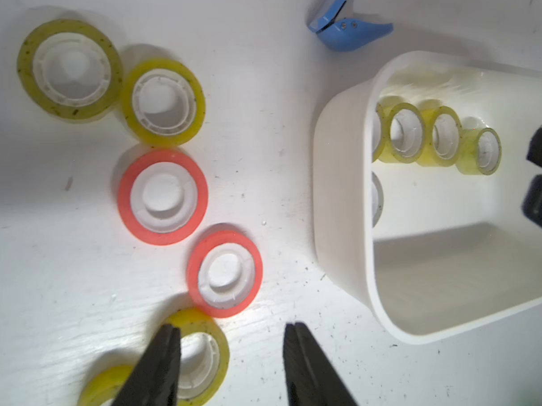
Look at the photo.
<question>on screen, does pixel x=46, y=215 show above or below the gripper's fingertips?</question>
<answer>above</answer>
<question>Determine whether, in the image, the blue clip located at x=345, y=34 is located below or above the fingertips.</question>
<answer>above</answer>
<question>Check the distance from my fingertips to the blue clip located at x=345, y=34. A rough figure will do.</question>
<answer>approximately 0.20 m</answer>
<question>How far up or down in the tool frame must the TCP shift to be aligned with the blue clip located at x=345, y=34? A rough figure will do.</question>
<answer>0.07 m up</answer>
